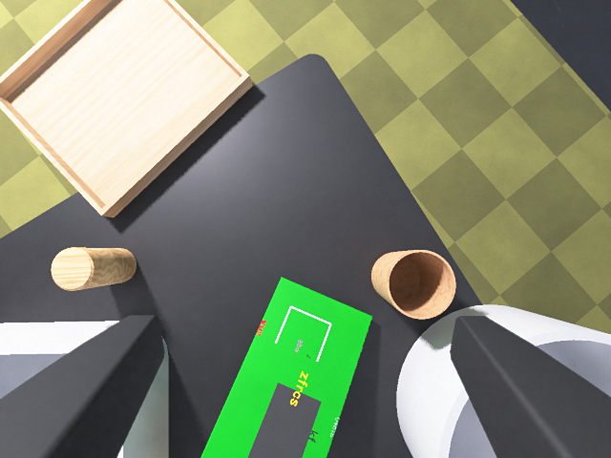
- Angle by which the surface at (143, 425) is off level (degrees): 90
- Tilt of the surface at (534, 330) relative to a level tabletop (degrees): 89
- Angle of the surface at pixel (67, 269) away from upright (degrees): 90
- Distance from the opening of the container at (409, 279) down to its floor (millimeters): 58
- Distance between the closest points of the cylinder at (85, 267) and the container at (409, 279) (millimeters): 172
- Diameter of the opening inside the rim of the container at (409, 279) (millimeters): 36
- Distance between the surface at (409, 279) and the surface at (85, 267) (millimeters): 211
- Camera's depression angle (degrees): 87
